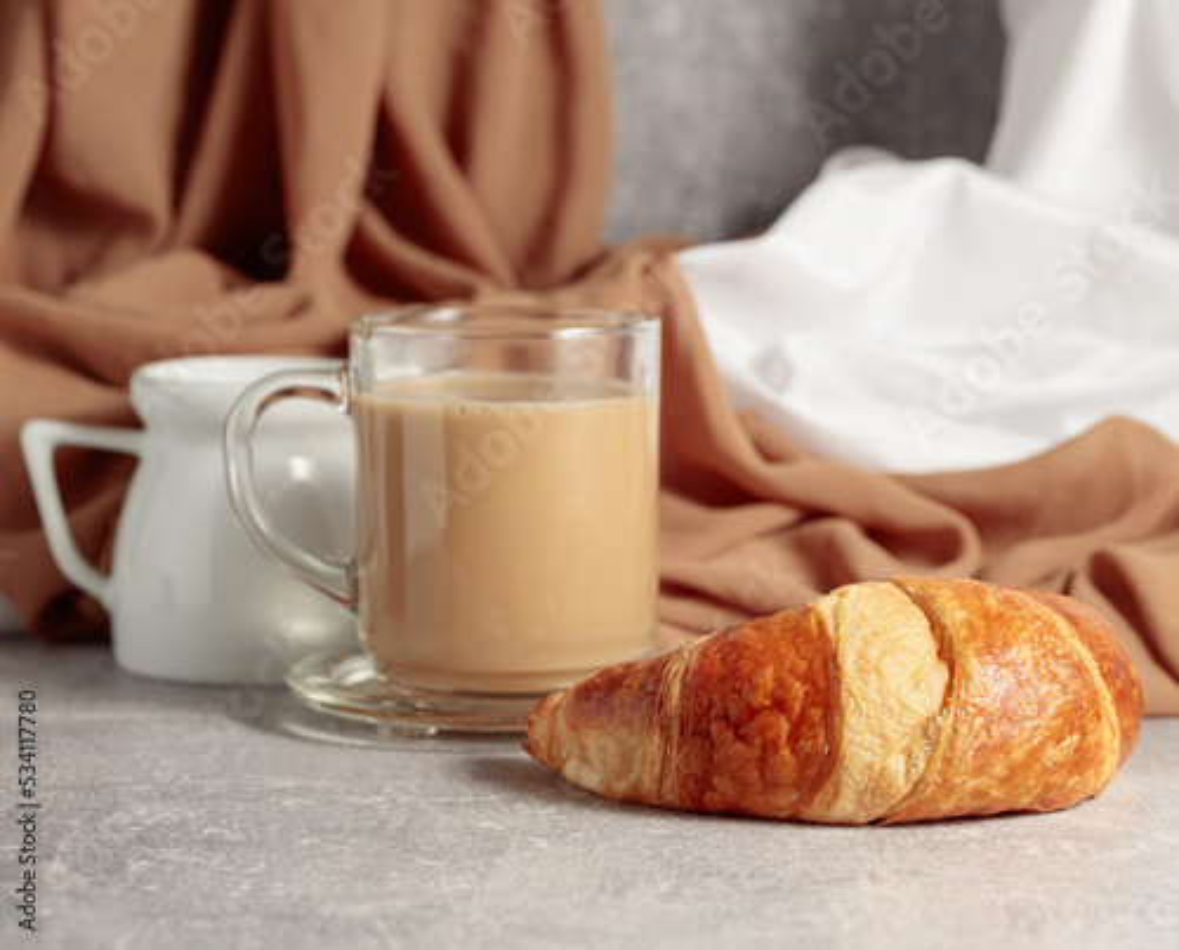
1. Let's figure out how wide the white ceramic creamer is. (in centimeters) Answer in a sentence.
From the image, the width of the white ceramic creamer is estimated at 9.5 cm.
2. Work out how far the flaky croissant crust seen at column 864, row 710 is from the camera's viewpoint. (in centimeters) Answer in a sentence.
From the viewpoint of this photo, the flaky croissant crust seen at column 864, row 710 is 58.4 cm away.
3. The glass mug is how far from the camera (centimeters)? Answer in a sentence.
The distance from the camera to the glass mug is 66.3 cm.
4. Estimate how far the white ceramic creamer seen at column 196, row 531 lies from the mug handle seen at column 246, row 482 in the physical scene. (in centimeters) Answer in a sentence.
A string stretched from the mug handle seen at column 246, row 482 to the white ceramic creamer seen at column 196, row 531 would measure 3.4 cm.
5. narrower than 20 cm, the glass mug? (yes/no)
Yes
6. Range to the white ceramic creamer (centimeters)? Answer in a sentence.
The distance between the lens and the white ceramic creamer is 72.5 cm.
7. I'm curious how wide the mug handle seen at column 246, row 482 is. (in centimeters) Answer in a sentence.
To fit around the mug handle seen at column 246, row 482, the fingers should spread 3.9 cm.
